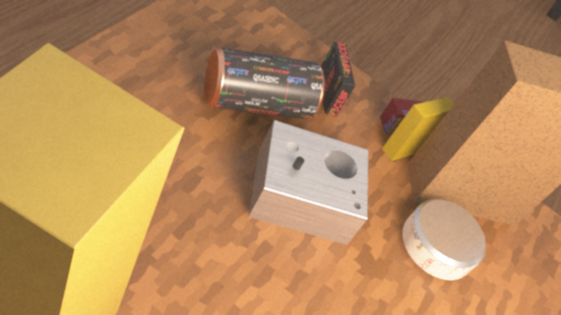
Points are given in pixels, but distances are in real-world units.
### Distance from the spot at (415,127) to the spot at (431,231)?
Around 12 cm

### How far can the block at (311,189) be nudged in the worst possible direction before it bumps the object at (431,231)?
Around 6 cm

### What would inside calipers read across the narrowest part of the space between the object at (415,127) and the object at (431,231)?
Around 7 cm

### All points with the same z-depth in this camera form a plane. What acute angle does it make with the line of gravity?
Around 46°

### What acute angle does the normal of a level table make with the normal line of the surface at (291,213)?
Around 90°

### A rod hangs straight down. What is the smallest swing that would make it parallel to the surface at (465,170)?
Around 0°

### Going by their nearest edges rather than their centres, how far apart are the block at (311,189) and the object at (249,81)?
Around 3 cm

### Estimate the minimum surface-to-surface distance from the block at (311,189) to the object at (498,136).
Around 8 cm

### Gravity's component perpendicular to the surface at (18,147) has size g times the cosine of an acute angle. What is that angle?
Around 0°

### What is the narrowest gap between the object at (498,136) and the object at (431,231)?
Around 1 cm

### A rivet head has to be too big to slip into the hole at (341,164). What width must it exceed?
Around 4 cm

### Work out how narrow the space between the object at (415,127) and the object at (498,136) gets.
Around 1 cm

